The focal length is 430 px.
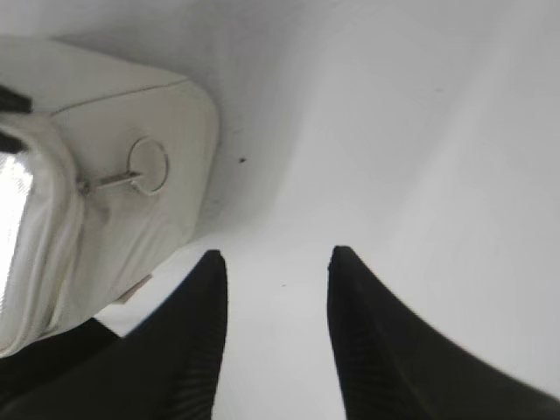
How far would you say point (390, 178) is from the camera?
0.235 metres

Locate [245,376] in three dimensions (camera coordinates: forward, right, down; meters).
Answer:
(0.306, -0.026, 0.130)

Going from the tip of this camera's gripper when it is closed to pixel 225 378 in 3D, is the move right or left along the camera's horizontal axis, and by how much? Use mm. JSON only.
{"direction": "left", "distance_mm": 40}

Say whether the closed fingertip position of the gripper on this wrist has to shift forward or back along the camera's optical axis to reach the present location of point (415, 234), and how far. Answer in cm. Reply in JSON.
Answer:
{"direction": "forward", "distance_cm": 11.5}

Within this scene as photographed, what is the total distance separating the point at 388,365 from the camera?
0.068 metres

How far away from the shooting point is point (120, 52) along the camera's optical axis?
295 mm

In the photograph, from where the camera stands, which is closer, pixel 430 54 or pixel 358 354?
pixel 358 354

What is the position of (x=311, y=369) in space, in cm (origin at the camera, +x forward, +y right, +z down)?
(28.2, 1.9, 11.5)

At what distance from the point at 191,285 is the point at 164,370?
0.030m

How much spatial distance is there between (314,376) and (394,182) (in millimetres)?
140

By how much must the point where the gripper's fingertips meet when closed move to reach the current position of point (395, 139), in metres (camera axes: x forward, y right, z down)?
(0.109, 0.062, -0.055)

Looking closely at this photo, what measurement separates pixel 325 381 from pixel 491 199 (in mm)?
155

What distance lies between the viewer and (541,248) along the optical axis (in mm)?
214

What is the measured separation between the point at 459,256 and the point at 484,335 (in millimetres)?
45

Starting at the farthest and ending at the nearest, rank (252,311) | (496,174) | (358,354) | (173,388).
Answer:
(252,311) > (496,174) > (358,354) > (173,388)

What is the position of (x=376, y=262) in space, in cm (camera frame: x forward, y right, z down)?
(24.9, 5.5, 3.9)

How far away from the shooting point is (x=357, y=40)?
0.743 ft

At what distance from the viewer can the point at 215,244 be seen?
291 mm

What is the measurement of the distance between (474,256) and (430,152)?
59 mm

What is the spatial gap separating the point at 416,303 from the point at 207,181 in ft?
0.480

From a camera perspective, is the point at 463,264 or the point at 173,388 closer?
the point at 173,388

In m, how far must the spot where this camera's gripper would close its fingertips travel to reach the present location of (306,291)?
0.155

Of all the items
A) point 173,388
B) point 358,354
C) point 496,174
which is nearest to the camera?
point 173,388

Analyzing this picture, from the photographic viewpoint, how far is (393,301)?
0.292 ft

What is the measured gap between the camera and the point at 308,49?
0.238m

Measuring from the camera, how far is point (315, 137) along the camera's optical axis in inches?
9.74

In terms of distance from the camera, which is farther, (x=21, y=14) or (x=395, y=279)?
(x=21, y=14)
